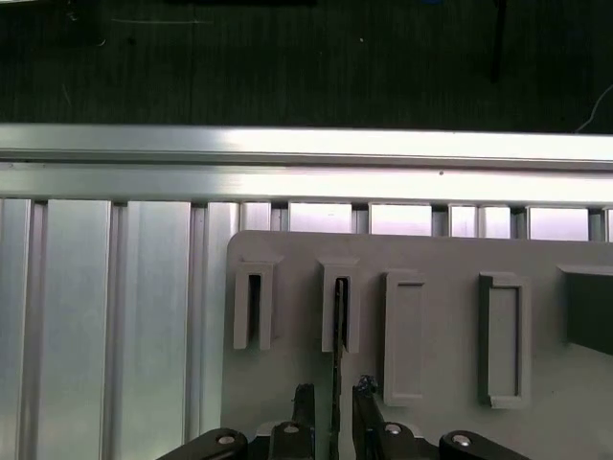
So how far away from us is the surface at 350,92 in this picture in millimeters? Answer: Measured from the camera, the surface at 350,92 is 1020 mm away.
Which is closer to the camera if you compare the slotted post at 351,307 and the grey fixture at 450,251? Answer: The nearer to the camera, of the slotted post at 351,307 and the grey fixture at 450,251, is the slotted post.
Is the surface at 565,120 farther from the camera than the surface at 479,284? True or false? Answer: True
